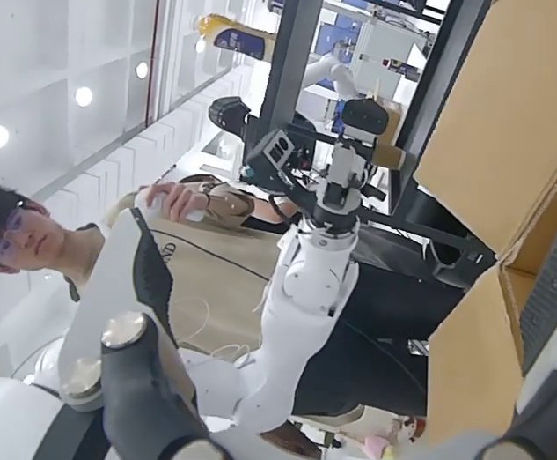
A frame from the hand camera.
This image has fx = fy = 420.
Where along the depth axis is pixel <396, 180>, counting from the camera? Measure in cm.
About 97.4 centimeters.
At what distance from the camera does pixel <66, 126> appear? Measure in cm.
About 543.4 centimeters.
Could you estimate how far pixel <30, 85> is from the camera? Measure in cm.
About 476.5 centimeters.
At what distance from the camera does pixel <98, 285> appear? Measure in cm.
About 10.5 centimeters.
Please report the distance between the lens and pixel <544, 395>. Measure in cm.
About 6.9 centimeters.
